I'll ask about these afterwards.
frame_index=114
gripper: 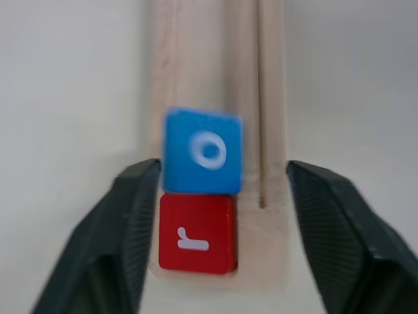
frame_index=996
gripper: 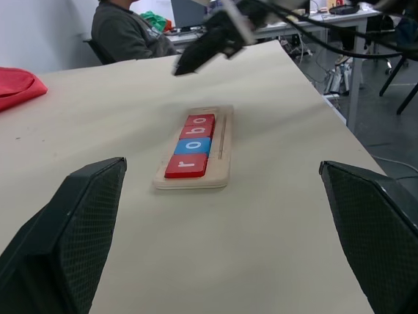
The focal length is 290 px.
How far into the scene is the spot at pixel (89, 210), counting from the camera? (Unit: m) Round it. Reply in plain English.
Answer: The spot at pixel (89, 210) has a depth from the camera of 0.07 m.
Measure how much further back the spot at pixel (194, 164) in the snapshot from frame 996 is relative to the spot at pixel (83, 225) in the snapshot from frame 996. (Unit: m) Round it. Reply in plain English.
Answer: The additional distance from the camera to the spot at pixel (194, 164) in the snapshot from frame 996, beyond the spot at pixel (83, 225) in the snapshot from frame 996, is 0.15 m.
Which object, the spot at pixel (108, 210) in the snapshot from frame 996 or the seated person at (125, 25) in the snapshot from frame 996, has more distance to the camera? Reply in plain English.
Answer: Comparing how far the spot at pixel (108, 210) in the snapshot from frame 996 and the seated person at (125, 25) in the snapshot from frame 996 are from the camera, the farther is the seated person at (125, 25) in the snapshot from frame 996.
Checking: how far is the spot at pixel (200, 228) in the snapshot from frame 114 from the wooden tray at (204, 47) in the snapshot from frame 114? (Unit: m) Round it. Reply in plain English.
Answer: The Euclidean distance from the spot at pixel (200, 228) in the snapshot from frame 114 to the wooden tray at (204, 47) in the snapshot from frame 114 measures 0.08 m.
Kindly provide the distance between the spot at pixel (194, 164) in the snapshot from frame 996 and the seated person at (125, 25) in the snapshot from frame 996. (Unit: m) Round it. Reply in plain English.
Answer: From the spot at pixel (194, 164) in the snapshot from frame 996 to the seated person at (125, 25) in the snapshot from frame 996 it is 0.85 m.
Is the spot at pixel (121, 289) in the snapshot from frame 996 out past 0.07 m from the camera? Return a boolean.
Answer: True
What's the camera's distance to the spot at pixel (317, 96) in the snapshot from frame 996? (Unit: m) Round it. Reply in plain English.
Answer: Along the camera's viewing axis, the spot at pixel (317, 96) in the snapshot from frame 996 is 0.33 m out.
